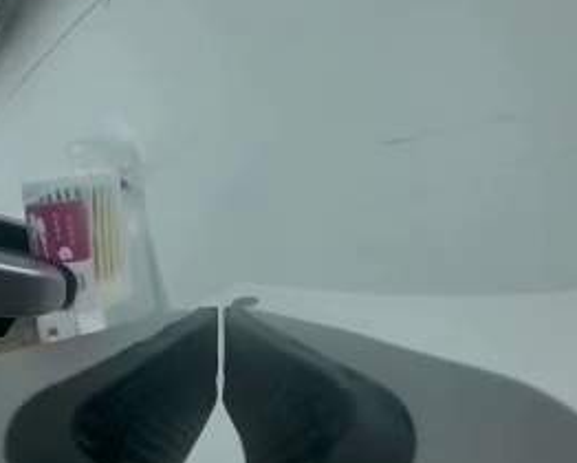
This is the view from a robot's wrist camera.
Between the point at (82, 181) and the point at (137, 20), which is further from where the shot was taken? the point at (137, 20)
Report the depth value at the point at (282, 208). roughly 105.2 cm
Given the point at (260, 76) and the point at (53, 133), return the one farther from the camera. the point at (53, 133)
